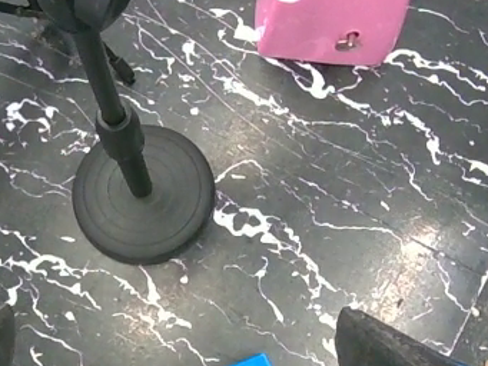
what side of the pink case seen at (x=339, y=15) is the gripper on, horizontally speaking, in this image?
Left.
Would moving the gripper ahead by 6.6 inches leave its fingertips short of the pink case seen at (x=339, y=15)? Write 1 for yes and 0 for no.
1
